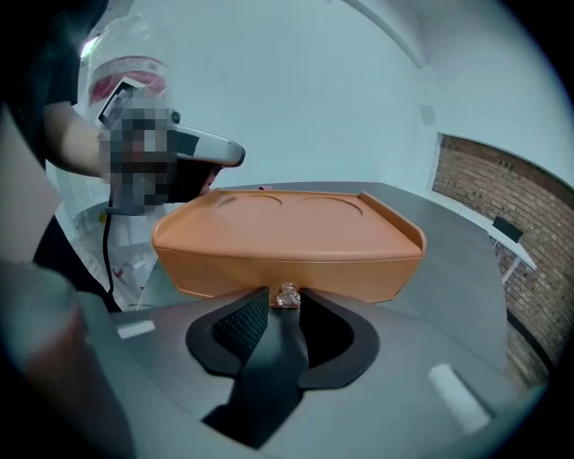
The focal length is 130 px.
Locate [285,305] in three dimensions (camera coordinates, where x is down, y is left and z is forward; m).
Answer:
(0.066, 0.002, 0.102)

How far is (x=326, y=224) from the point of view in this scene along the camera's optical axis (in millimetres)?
127

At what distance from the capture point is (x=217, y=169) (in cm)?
15.0

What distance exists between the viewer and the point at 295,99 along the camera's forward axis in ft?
1.518

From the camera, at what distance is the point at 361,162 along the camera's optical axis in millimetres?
734

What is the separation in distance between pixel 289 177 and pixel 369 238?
564mm

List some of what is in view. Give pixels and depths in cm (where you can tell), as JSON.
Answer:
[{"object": "clear drawer knob", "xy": [288, 295]}, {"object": "tray", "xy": [288, 238], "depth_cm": 11.2}]

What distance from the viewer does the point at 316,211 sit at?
0.146 metres

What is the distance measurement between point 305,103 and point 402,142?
89.6 cm

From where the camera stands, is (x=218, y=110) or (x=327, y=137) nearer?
(x=218, y=110)

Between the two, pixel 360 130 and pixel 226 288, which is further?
pixel 360 130

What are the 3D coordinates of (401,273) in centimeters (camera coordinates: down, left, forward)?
(5.0, -11.5, 10.9)

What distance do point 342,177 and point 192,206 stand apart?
2.535 ft

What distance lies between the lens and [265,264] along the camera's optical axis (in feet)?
0.329

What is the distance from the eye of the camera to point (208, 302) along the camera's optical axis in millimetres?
68

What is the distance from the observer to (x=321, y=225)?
0.413 feet

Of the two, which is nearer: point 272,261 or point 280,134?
point 272,261

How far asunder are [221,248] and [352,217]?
0.132 meters
